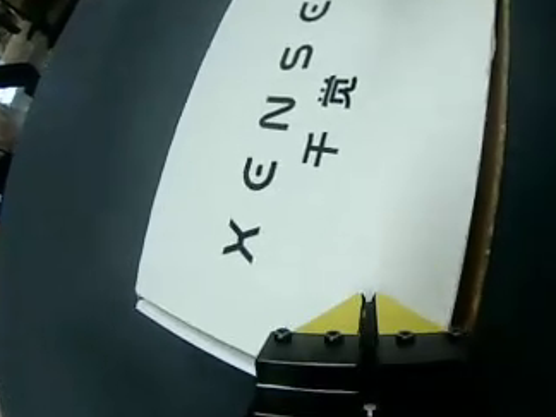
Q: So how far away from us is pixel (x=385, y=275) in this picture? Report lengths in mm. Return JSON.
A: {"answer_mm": 116}
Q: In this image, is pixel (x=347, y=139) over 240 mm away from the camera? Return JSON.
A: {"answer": false}
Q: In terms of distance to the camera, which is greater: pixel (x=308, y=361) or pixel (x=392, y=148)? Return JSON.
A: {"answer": "pixel (x=392, y=148)"}
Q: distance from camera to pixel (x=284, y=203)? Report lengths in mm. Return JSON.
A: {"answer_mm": 140}
